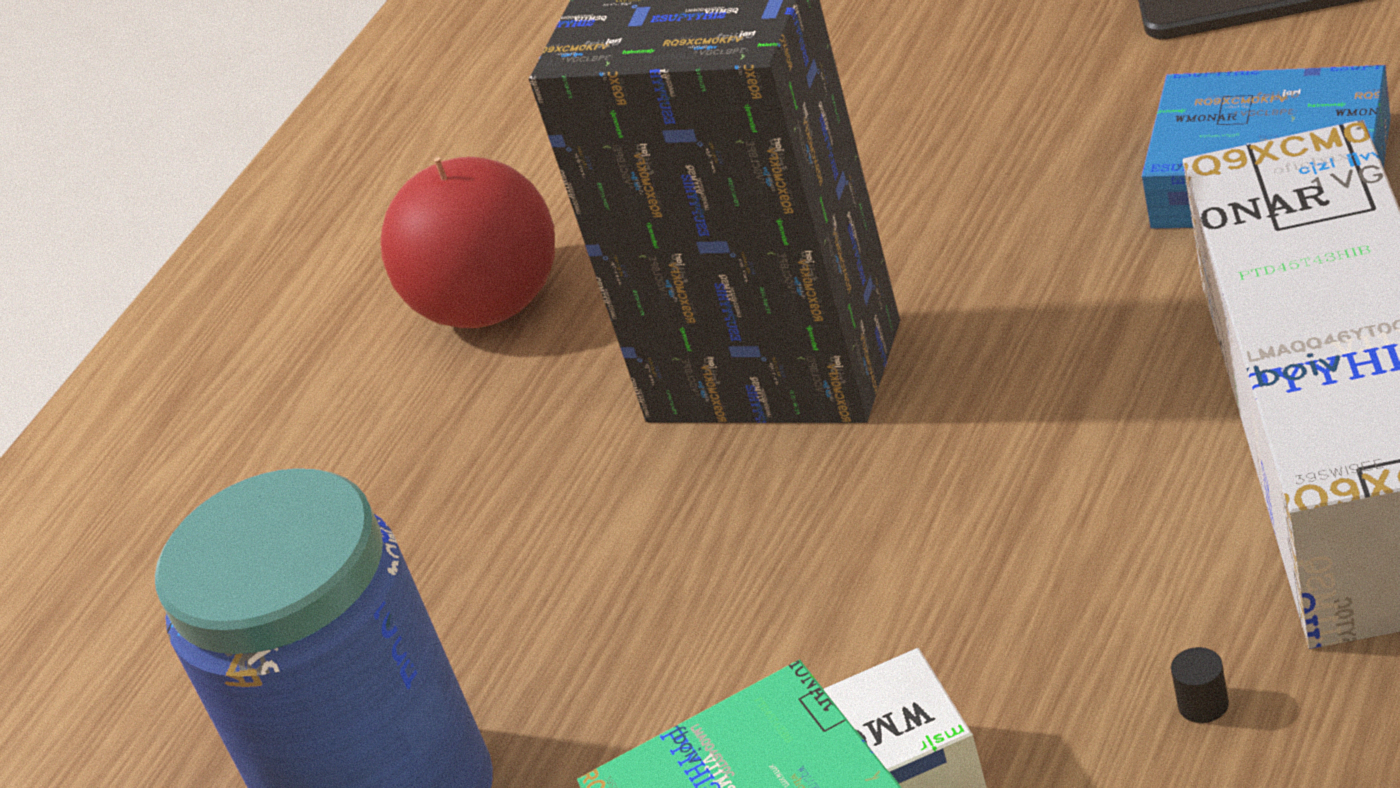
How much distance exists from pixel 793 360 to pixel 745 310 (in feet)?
0.095

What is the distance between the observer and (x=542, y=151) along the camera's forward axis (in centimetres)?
123.7

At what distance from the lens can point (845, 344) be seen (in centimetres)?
100.8

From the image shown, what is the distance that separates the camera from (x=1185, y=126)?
42.62 inches

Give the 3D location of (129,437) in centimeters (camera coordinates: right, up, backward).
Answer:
(-24.7, -1.9, -114.6)

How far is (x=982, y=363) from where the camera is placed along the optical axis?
1.045 metres

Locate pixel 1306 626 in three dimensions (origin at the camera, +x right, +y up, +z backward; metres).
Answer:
(0.203, -0.078, -0.884)

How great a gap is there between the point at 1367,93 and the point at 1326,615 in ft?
0.912

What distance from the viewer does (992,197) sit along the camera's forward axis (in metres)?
1.126

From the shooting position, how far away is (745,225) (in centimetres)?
98.1

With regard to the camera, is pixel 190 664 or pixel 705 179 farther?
pixel 705 179

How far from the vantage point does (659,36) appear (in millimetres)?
960

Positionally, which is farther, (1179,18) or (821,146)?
(1179,18)

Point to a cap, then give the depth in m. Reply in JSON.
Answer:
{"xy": [1200, 685], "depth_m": 0.867}

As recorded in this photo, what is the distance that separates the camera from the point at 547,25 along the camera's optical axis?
1323mm

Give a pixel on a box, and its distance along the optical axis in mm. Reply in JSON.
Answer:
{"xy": [721, 206], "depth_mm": 978}

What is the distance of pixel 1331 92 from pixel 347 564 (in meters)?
0.472

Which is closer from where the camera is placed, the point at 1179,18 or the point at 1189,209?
the point at 1189,209

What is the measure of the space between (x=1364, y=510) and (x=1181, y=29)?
38.2cm
